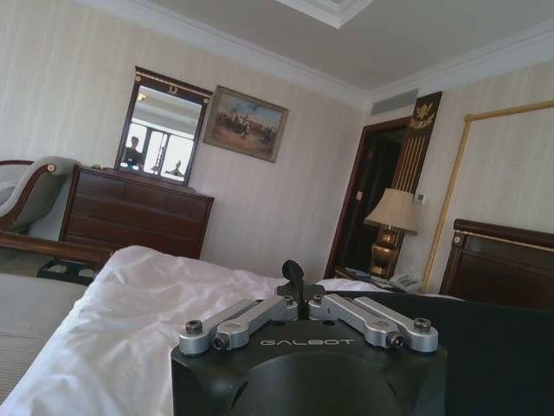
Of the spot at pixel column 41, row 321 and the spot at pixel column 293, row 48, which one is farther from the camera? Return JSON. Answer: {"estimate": "spot at pixel column 293, row 48"}
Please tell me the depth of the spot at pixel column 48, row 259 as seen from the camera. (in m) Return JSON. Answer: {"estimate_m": 2.94}
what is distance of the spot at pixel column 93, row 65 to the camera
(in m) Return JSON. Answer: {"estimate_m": 3.13}
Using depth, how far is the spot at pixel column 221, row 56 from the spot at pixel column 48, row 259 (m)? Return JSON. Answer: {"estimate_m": 2.50}
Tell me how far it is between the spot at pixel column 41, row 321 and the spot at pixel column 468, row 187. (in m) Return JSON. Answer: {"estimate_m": 2.60}
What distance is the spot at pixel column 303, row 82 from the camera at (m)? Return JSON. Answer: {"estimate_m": 3.78}
